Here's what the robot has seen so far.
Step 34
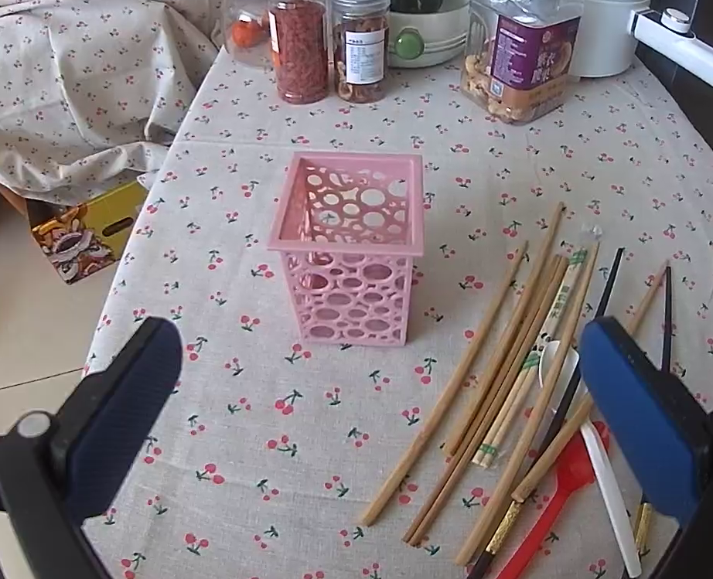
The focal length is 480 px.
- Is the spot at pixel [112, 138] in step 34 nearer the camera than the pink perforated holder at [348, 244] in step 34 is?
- no
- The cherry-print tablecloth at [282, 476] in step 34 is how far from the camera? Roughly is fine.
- around 258 millimeters
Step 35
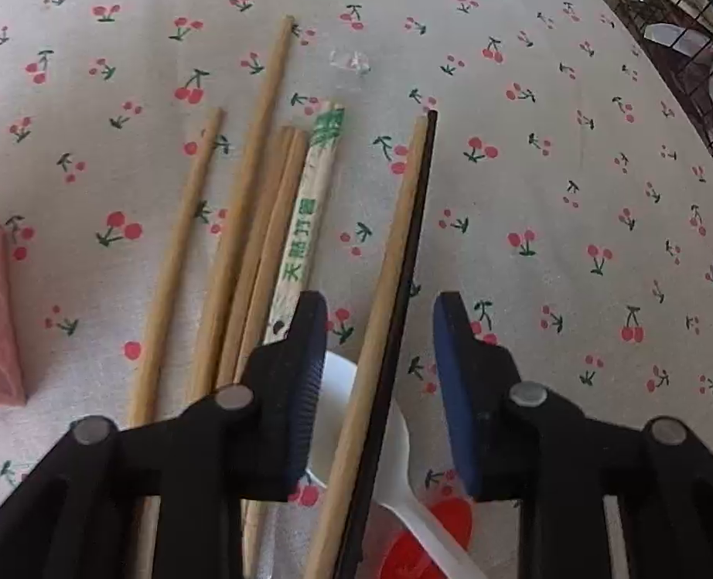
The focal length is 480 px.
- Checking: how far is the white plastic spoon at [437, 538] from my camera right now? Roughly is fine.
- around 134 millimeters
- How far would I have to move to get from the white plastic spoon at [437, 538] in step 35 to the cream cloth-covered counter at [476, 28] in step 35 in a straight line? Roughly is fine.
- around 235 millimeters
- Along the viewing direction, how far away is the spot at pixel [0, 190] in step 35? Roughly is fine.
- around 143 millimeters
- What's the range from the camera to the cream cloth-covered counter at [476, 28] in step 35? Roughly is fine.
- around 217 millimeters
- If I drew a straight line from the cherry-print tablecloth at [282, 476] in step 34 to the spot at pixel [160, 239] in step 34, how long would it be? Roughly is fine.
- around 216 millimeters
